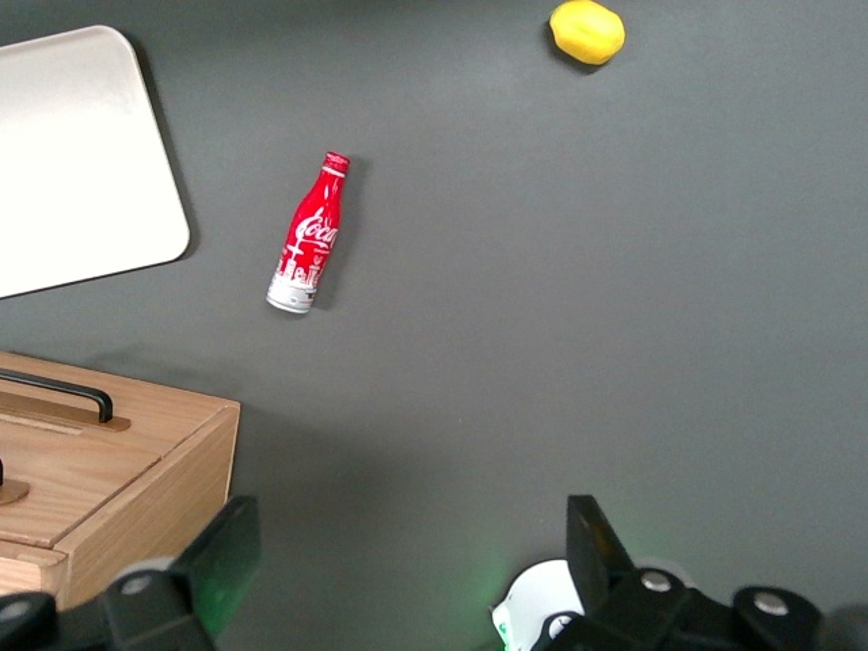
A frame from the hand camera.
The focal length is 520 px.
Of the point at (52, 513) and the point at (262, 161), the point at (52, 513) is higher.
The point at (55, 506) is 10.6 inches above the work surface.
